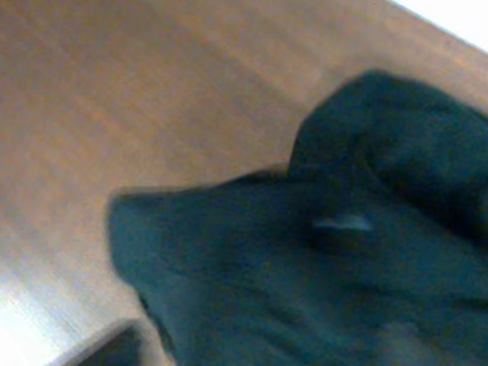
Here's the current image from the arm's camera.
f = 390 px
the fabric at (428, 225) range from camera = 27.5 cm.
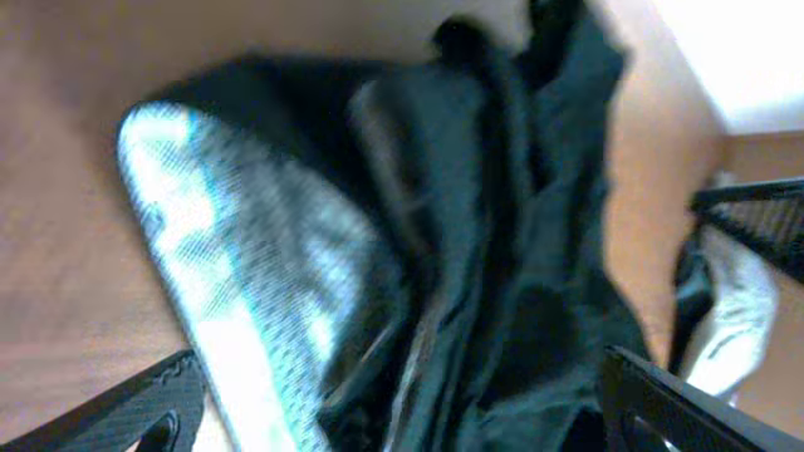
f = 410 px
the fabric at (342, 139) range from camera = 17.9 cm.
